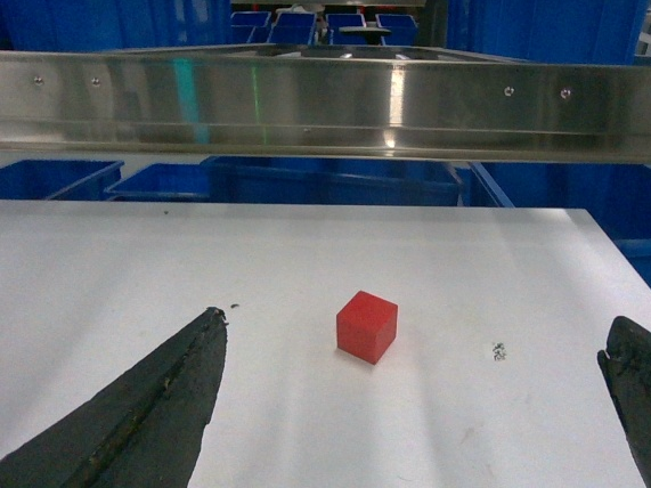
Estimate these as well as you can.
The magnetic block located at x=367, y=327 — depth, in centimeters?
33.1 centimeters from the camera.
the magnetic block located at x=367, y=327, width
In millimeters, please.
Approximately 50 millimeters.
